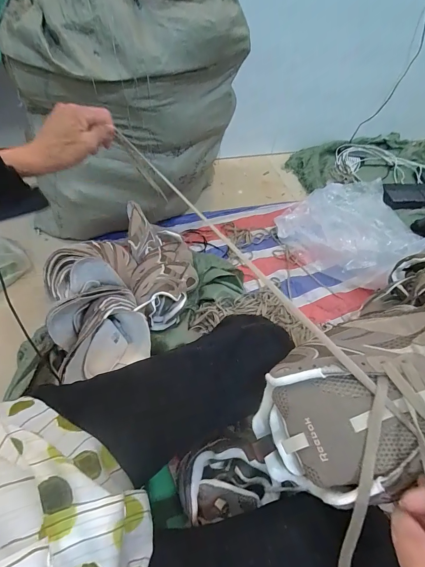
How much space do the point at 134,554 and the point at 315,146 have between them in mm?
1626

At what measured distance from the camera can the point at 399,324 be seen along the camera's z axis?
10.34 inches

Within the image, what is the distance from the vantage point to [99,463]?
318 mm

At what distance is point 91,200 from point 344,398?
0.941 meters

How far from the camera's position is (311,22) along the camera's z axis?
1.124 meters

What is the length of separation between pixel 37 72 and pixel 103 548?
0.909 m

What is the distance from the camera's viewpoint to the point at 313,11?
1096mm

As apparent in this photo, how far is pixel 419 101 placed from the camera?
140.3cm

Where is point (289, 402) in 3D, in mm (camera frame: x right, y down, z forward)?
(66, 102, 258)

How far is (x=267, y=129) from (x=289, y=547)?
1484mm

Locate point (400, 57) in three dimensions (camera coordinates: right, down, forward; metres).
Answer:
(0.769, -0.922, 1.255)

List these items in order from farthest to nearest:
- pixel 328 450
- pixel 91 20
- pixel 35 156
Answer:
1. pixel 91 20
2. pixel 35 156
3. pixel 328 450

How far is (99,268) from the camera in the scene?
2.424 feet

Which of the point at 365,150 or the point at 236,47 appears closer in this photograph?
the point at 236,47

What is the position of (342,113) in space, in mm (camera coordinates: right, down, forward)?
(602, -789, 1424)

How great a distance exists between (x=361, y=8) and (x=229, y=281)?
1.133 metres

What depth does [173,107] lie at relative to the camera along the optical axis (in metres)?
0.800

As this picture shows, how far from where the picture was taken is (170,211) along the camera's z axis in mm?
1128

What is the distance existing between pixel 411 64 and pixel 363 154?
0.365 meters

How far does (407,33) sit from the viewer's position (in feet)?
3.919

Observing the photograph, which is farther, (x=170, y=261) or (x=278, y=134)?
(x=278, y=134)

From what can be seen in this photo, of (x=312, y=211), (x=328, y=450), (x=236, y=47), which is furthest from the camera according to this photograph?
(x=312, y=211)

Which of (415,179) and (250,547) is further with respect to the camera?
(415,179)
